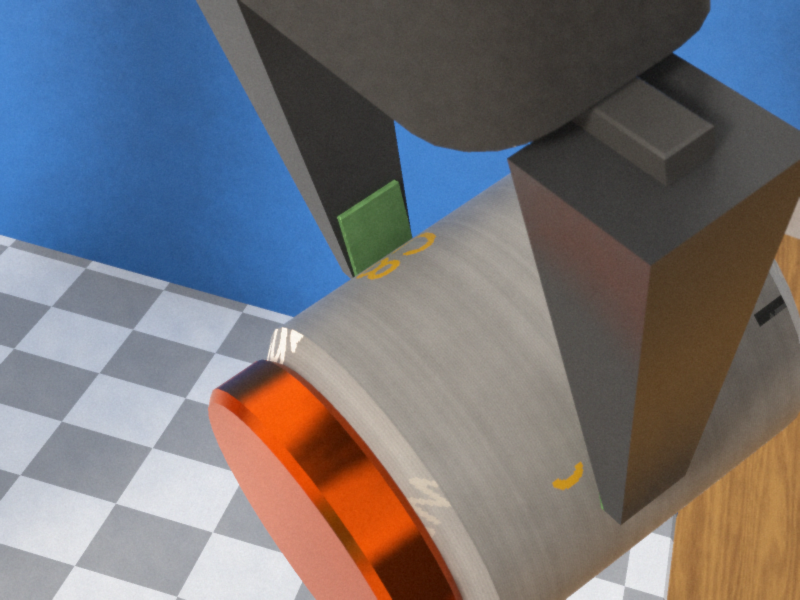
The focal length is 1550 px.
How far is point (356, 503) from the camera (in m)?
0.29
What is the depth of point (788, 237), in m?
3.02
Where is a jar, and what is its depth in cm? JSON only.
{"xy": [460, 425], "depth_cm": 29.0}
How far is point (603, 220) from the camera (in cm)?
21.2
